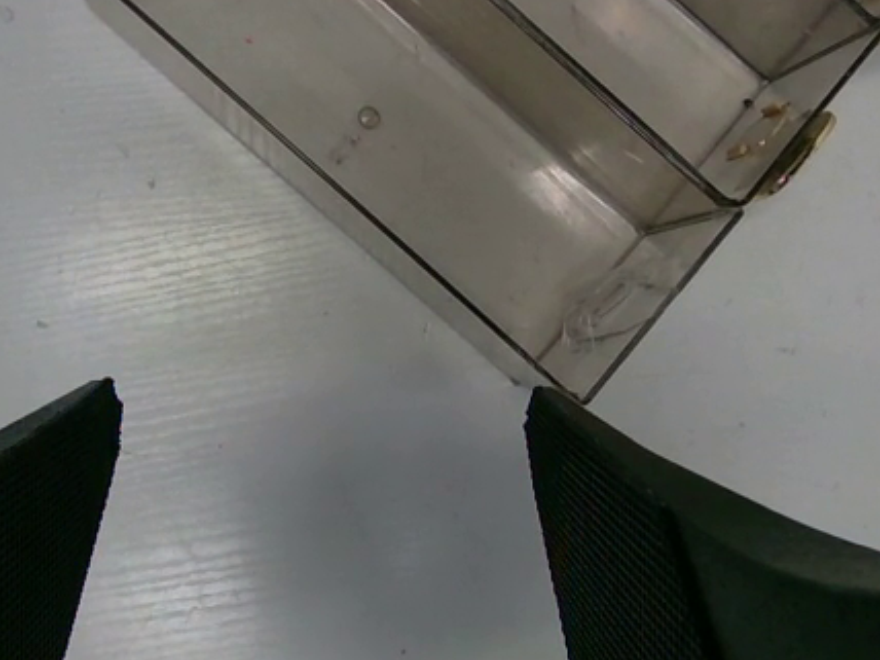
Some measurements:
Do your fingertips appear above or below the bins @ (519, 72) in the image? Below.
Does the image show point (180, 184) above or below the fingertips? Above.
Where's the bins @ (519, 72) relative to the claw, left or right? Right.
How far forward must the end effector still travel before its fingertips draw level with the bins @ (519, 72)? Around 16.4 cm.
